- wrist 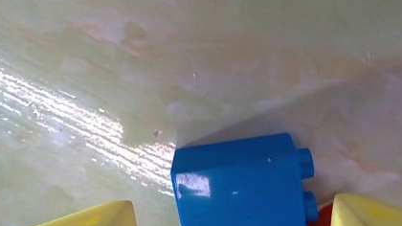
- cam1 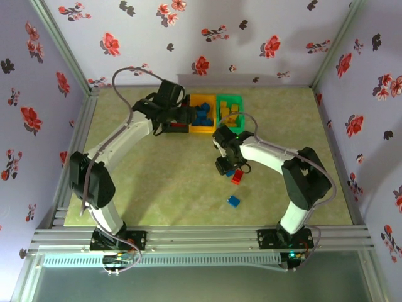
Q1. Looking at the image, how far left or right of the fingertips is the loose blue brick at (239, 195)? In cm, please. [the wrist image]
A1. Right by 0.2 cm.

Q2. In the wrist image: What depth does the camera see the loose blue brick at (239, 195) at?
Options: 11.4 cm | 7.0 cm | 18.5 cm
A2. 11.4 cm

